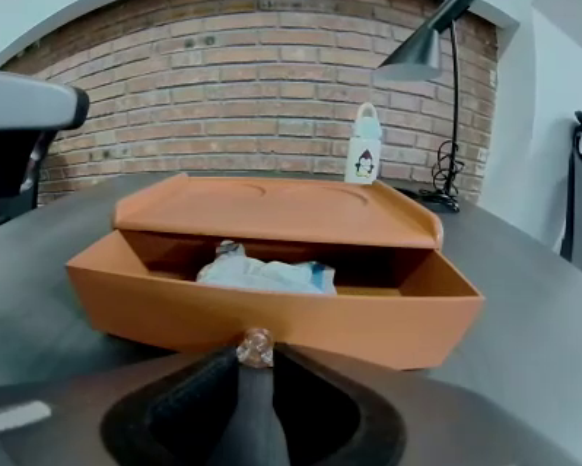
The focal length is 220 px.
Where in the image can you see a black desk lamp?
[431,21]

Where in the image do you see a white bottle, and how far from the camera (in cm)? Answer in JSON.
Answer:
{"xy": [365, 149], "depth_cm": 54.5}

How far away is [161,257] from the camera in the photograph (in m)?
0.177

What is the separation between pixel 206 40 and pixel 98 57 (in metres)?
0.452

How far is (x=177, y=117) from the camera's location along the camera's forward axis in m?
0.649

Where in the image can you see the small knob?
[253,348]

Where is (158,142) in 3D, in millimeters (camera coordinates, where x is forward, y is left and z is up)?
(678, 472, 335)

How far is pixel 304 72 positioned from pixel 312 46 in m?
0.093

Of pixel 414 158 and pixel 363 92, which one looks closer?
pixel 363 92

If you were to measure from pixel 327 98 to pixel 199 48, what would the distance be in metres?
0.455

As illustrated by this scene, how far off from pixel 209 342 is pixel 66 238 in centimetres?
32.5

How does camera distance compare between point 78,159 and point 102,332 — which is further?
point 78,159

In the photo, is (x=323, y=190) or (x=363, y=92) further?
(x=363, y=92)

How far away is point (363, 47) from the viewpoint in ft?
1.935

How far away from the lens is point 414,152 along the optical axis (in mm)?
738

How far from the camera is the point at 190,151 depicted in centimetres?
70.2

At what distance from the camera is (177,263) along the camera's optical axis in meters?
0.184

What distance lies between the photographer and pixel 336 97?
65.6 cm

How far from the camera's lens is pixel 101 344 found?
111mm

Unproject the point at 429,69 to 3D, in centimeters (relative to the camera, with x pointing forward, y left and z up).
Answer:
(37.4, -30.1, 33.6)
